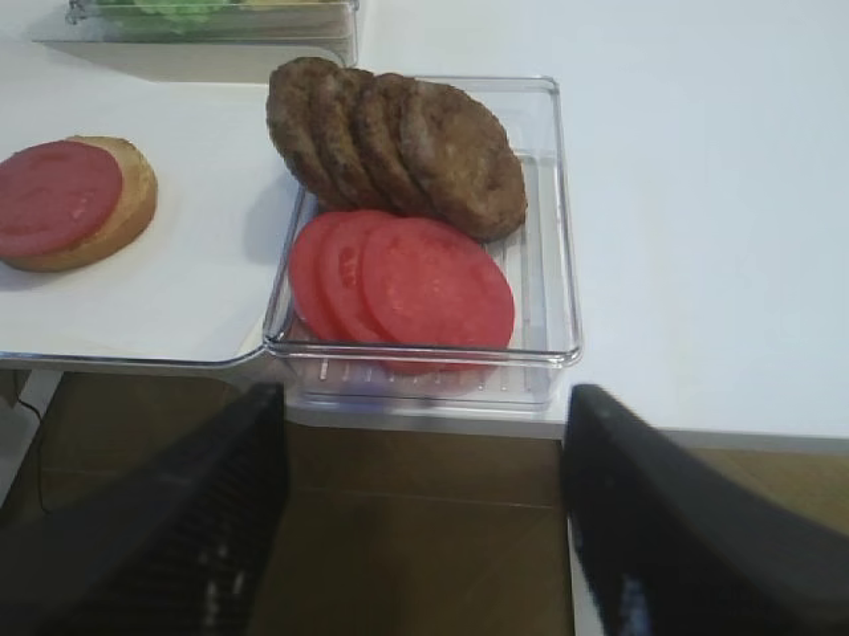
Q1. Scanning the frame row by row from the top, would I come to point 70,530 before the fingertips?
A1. No.

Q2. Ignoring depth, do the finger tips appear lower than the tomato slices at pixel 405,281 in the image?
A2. Yes.

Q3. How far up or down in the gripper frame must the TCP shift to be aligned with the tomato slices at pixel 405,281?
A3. 1.3in down.

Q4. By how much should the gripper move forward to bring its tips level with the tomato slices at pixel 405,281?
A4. 6.9in.

